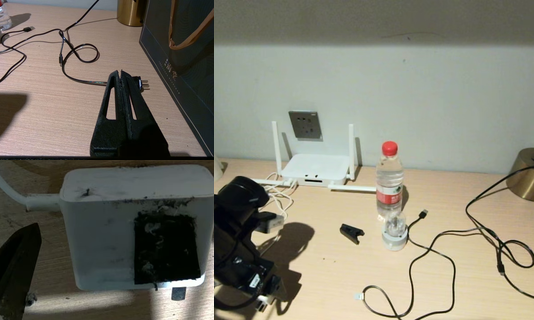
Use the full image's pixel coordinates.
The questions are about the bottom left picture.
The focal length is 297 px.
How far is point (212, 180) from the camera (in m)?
0.114
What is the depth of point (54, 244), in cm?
15.1
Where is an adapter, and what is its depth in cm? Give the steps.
Location: (139, 227)
Endpoints: (66, 230), (213, 225)
Apparent span = √((213 - 66)² + (230 - 225)²) = 147 px
Real span ≈ 5.4 cm
Distance from the camera = focal length × real span / apparent span = 297 × 5.4 / 147 = 10.9 cm
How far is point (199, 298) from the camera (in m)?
0.178
